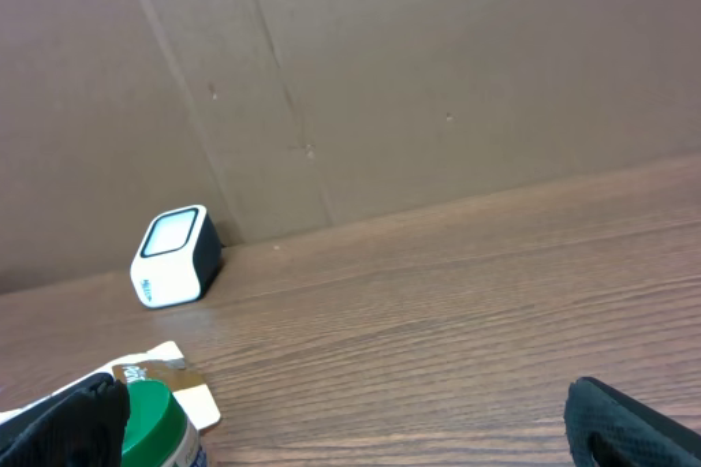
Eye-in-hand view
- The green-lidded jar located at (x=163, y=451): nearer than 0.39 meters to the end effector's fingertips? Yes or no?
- yes
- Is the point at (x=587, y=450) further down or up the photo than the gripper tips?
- down
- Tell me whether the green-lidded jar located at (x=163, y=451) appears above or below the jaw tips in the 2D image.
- below
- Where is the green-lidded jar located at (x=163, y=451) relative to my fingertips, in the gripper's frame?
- left by 0.112 meters; down by 0.148 meters; forward by 0.106 meters
